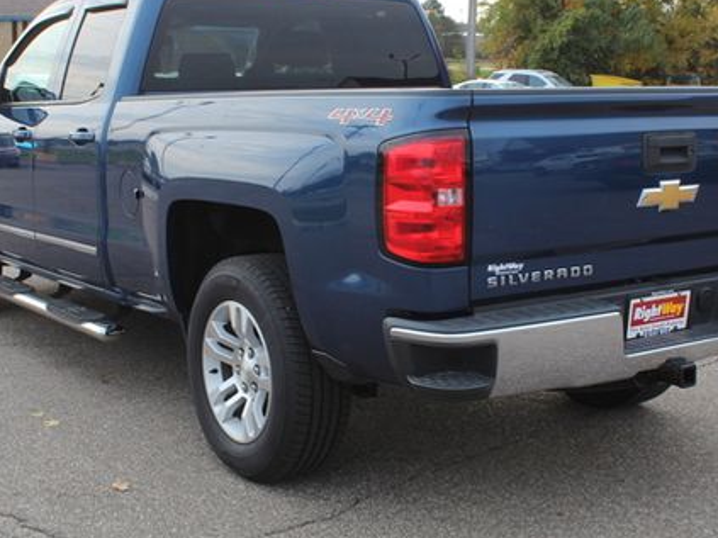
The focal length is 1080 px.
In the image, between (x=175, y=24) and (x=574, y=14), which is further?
(x=574, y=14)

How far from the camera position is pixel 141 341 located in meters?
6.43

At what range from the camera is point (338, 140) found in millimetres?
3634

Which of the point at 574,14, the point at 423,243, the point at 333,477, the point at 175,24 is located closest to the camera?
the point at 423,243

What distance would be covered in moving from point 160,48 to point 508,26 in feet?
100

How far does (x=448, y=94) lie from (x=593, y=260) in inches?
32.5

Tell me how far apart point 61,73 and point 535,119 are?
125 inches

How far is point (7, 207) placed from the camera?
6.17 metres

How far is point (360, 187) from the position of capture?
139 inches

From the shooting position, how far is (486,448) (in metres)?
4.65

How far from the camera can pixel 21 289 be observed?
6086mm

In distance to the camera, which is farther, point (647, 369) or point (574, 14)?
point (574, 14)

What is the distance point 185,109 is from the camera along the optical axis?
176 inches

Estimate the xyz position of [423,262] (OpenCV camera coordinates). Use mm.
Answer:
(205, -22, 3428)

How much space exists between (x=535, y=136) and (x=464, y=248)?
461 mm

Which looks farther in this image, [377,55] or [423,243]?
[377,55]

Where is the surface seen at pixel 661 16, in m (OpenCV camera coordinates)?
(9.80, -8.20, 34.63)

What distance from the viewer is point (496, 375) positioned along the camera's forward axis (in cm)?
345

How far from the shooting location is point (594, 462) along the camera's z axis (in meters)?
4.51

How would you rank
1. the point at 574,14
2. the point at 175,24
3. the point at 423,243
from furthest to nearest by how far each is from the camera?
the point at 574,14, the point at 175,24, the point at 423,243

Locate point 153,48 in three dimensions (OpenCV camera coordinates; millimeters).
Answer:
(-989, -1063, 5168)

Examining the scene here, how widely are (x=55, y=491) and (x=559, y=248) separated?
2.13m

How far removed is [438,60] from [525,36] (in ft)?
97.0
